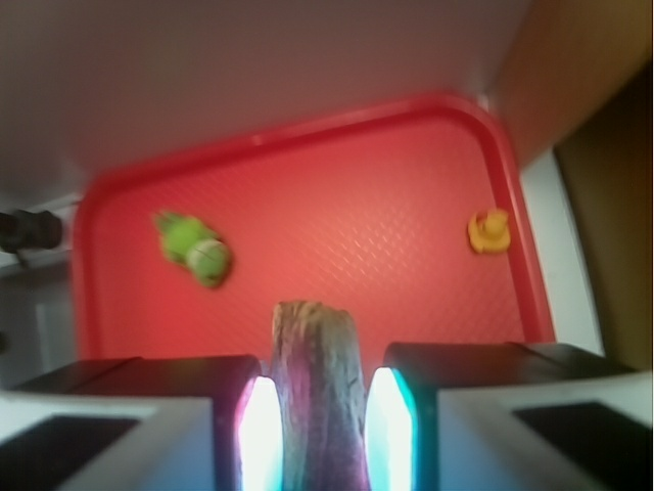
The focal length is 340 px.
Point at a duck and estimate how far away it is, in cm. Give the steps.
Position in the image: (489, 230)
Edge pixels: (487, 211), (490, 253)
Size in the image = sqrt((490 - 487)**2 + (253 - 211)**2) = 42 px
Actual size ~ 3.2 cm
Distance from the camera = focal length * actual size / size in the image = 340 * 3.2 / 42 = 25.9 cm
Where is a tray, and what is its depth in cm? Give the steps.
Position in the image: (308, 164)
Edge pixels: (76, 302), (526, 210)
Size in the image = sqrt((526 - 76)**2 + (302 - 210)**2) = 459 px
Actual size ~ 38.9 cm
Distance from the camera = focal length * actual size / size in the image = 340 * 38.9 / 459 = 28.8 cm
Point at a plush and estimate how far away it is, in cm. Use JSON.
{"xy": [193, 248], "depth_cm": 26.8}
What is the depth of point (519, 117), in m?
0.235
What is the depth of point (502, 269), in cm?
25.7
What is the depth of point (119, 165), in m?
0.297
